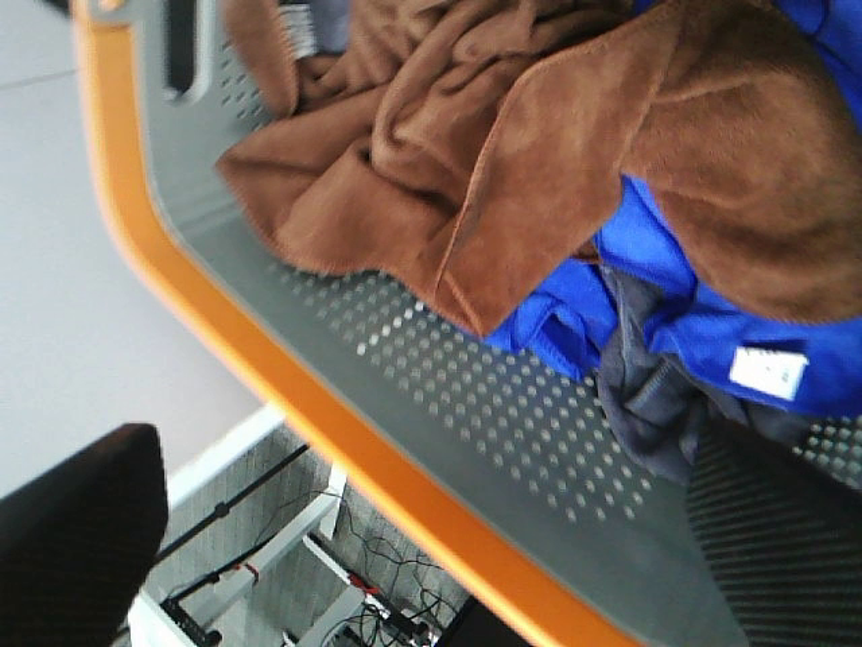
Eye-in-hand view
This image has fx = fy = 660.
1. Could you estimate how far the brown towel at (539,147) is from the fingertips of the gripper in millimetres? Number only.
205
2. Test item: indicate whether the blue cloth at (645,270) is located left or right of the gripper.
right
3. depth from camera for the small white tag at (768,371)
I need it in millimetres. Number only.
293
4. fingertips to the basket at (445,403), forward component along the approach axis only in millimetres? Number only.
206
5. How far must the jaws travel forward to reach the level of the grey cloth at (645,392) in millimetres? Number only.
204
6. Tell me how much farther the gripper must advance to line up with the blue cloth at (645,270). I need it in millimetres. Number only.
205
